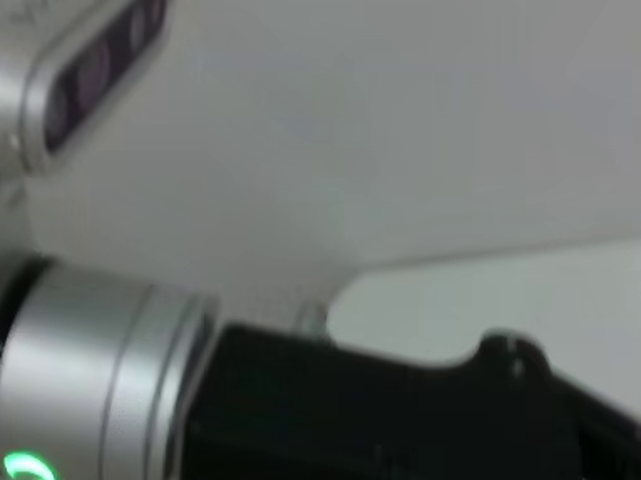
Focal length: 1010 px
<question>If I'm looking through this camera, how far away is pixel (571, 7)?</question>
<answer>About 48.5 cm from the camera.</answer>
<question>How far do you reckon pixel (312, 174) is from pixel (531, 67)?</question>
<answer>The distance is about 20.9 cm.</answer>
<question>Q: distance between pixel (255, 112) and pixel (484, 224)?</question>
<answer>16.9 cm</answer>
